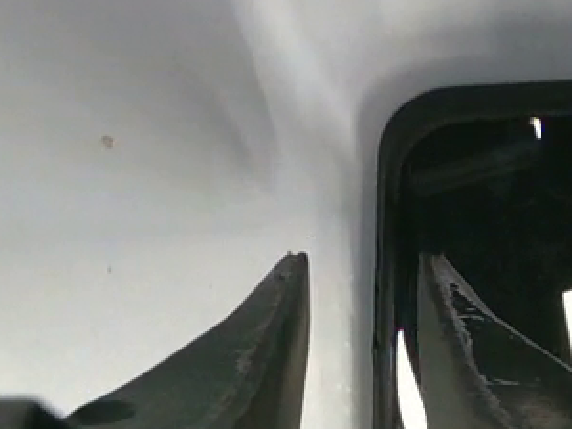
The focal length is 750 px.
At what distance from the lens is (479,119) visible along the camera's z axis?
0.462 ft

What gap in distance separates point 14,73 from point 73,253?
0.04 meters

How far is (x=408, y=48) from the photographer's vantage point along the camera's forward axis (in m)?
0.14

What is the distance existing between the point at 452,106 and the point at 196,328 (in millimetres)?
78

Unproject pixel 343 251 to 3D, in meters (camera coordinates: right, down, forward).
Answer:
(0.013, 0.008, 0.168)

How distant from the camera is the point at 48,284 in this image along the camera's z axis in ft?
0.55

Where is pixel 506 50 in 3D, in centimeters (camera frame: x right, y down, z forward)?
(4.4, -3.3, 14.6)

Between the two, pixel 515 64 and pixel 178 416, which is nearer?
pixel 178 416

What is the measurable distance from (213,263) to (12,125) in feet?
0.16

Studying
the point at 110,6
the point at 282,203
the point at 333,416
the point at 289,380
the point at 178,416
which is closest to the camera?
the point at 178,416

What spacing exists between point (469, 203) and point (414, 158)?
0.02 meters

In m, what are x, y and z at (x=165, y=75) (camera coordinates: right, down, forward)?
(-0.023, -0.027, 0.144)

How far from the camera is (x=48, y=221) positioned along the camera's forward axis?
0.16 m

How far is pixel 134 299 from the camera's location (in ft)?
0.56

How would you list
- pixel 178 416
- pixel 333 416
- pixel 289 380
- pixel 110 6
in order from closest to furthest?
pixel 178 416
pixel 289 380
pixel 110 6
pixel 333 416

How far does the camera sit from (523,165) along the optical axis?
0.15 meters

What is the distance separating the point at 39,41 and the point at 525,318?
11.7cm

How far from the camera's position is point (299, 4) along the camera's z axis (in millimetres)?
138

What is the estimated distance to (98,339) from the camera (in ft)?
0.57

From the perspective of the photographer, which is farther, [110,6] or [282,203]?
[282,203]

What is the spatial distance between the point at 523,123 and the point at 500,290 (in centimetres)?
4.0

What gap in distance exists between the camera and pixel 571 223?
0.506 ft
